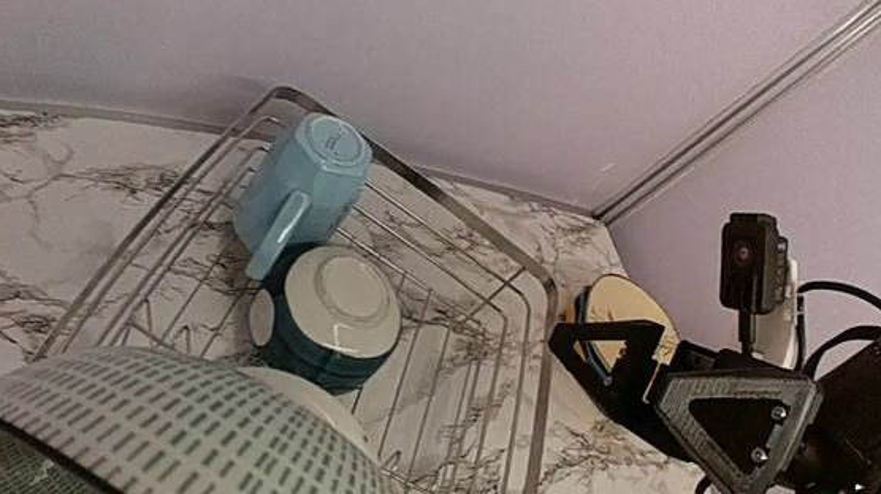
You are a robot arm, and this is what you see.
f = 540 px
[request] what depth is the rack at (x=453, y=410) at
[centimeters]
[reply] 49.5
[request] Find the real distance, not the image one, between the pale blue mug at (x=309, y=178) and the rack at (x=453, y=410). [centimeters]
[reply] 25.5
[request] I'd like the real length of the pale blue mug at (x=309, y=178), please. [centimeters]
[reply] 13.1
